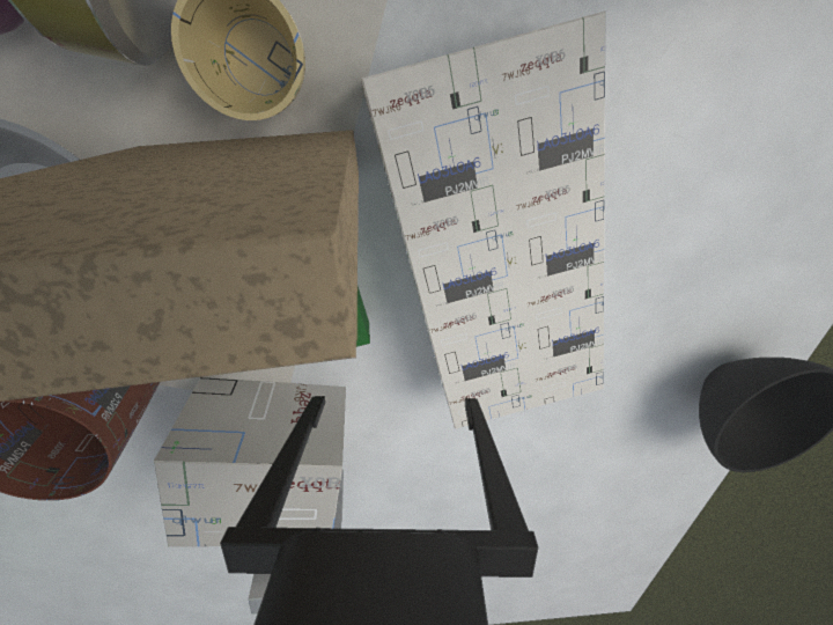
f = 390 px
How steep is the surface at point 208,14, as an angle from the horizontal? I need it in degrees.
78 degrees.

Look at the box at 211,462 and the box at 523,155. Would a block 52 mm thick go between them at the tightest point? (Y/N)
Y.

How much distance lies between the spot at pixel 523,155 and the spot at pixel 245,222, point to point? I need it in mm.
167 mm.

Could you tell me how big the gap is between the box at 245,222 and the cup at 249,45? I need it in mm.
10 mm.

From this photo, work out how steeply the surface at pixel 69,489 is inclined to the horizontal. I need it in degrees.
88 degrees.

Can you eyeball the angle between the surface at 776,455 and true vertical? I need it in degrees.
9 degrees.

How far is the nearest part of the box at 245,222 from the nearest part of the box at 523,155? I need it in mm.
12 mm.

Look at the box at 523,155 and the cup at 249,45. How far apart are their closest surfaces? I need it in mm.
26 mm.

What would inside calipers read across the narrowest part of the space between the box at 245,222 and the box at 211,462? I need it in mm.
139 mm.

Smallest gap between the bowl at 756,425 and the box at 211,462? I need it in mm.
297 mm.

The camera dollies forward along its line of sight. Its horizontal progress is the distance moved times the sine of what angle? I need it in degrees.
30 degrees.

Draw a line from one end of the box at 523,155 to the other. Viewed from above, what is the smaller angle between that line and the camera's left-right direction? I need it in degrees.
76 degrees.

